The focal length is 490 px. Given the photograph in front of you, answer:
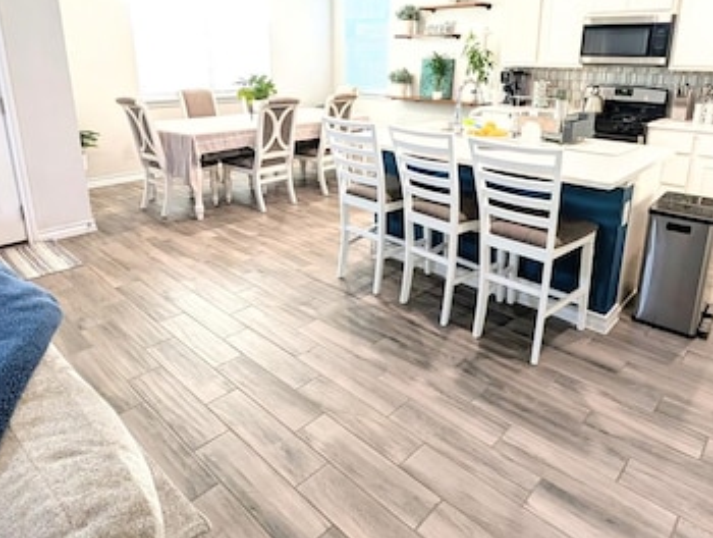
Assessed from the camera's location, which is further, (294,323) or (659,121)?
(659,121)

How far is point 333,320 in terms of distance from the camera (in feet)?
9.16

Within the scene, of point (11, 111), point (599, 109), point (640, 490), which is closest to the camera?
point (640, 490)

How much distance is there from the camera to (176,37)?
5403mm

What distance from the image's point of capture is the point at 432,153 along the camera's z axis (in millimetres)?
2389

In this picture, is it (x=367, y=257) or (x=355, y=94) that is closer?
(x=367, y=257)

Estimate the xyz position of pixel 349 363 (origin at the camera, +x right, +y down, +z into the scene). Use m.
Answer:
(-0.02, 0.41, 2.44)

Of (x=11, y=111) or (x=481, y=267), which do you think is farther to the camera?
(x=11, y=111)

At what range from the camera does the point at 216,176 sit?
4.76 m

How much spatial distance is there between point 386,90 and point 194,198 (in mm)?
3138

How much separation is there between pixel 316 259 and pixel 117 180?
326 centimetres

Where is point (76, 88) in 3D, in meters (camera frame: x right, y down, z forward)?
(-2.84, -1.89, 4.99)

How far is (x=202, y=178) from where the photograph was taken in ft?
15.2

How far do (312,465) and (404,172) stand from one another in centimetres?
145

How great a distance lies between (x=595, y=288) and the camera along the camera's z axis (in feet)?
8.57

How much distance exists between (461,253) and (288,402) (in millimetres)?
1466

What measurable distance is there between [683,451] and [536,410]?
53cm

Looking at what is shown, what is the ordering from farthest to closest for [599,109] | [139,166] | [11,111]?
[139,166] > [599,109] > [11,111]

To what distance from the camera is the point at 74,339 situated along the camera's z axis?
2688 millimetres

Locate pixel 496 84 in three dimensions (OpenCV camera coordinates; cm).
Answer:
(153, -202, 493)

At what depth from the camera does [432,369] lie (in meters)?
2.38

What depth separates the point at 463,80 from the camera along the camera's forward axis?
5.22m

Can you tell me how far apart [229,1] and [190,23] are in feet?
1.92
